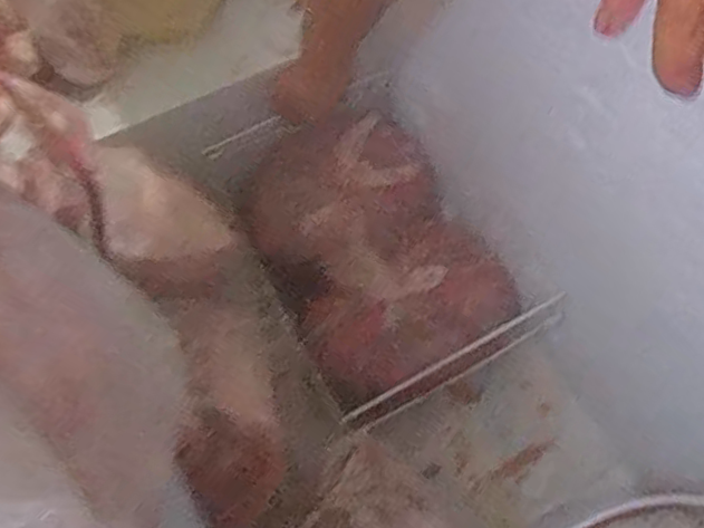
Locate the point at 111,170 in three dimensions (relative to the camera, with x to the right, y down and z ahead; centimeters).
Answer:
(-21.4, -8.3, 59.0)

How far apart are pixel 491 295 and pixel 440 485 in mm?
204

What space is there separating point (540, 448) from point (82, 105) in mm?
579

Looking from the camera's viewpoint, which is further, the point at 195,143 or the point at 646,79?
the point at 195,143

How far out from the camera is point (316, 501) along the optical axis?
0.518 meters

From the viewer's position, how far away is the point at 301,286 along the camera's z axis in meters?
0.683

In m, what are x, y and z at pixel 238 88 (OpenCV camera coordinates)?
(-0.118, -0.183, 0.685)

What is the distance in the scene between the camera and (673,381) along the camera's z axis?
566 millimetres

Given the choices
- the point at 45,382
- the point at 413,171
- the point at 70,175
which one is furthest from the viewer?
the point at 413,171

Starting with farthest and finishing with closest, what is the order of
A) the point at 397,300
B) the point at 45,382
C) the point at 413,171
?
the point at 413,171, the point at 397,300, the point at 45,382

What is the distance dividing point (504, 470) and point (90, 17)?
0.602 meters

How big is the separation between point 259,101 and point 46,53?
0.205 meters

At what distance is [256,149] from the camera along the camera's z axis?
708mm

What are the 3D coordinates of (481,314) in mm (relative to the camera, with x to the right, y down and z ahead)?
(135, 52, 680)

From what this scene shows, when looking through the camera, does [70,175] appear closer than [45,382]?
No

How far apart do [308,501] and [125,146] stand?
36.0 cm

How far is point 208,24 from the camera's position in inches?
27.41

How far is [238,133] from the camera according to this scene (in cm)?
69.4

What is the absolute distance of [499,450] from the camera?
69.9cm

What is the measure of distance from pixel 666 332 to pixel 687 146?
0.650ft

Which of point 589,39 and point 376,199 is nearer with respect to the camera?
point 589,39

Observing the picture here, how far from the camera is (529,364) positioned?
714 mm

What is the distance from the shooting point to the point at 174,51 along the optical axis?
27.22 inches
